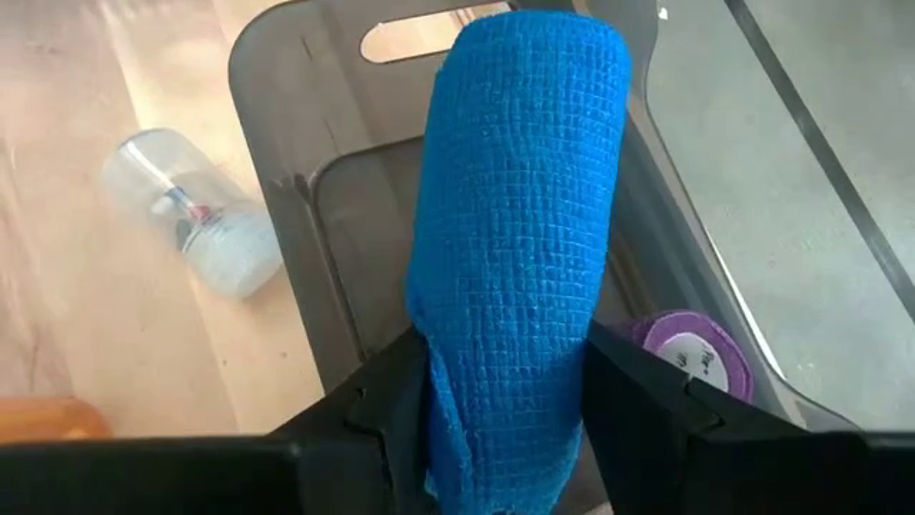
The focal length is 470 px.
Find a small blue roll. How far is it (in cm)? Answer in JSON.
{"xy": [513, 215], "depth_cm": 9.2}
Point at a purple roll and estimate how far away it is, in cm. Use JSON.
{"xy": [694, 355], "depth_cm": 15.4}
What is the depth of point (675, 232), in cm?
18.4
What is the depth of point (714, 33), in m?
1.451
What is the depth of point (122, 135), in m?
0.190
